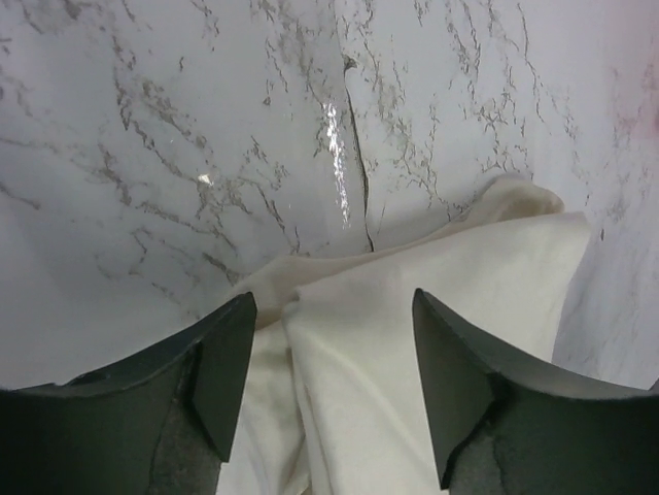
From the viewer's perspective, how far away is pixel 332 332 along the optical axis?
14.9 cm

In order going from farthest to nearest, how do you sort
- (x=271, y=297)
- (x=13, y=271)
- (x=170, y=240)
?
(x=271, y=297)
(x=170, y=240)
(x=13, y=271)

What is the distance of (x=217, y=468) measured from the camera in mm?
105

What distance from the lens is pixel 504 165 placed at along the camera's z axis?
227 mm

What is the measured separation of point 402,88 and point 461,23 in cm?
4.4

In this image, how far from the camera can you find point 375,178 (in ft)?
0.579

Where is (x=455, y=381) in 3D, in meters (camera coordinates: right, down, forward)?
(0.028, 0.031, 0.094)

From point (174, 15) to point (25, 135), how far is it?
52 mm

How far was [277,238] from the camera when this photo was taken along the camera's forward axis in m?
0.157

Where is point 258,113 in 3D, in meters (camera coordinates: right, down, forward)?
(-0.026, -0.046, 0.138)

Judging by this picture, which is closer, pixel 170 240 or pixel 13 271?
pixel 13 271

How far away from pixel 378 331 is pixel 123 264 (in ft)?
0.310

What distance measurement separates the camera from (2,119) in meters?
0.101

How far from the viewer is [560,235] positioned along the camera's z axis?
200mm

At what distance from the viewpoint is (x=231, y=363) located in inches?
4.56

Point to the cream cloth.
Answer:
[412, 330]

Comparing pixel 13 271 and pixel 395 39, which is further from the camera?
pixel 395 39
